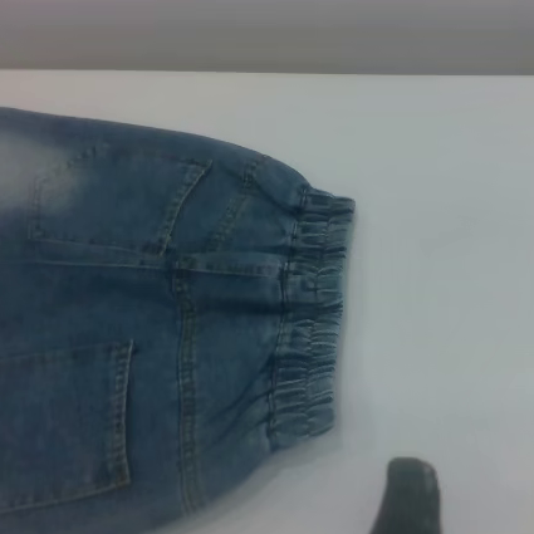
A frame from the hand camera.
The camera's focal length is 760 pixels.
Give me the width of the stitched hem at (302, 412), please. I need it in mm. Digits only.
40

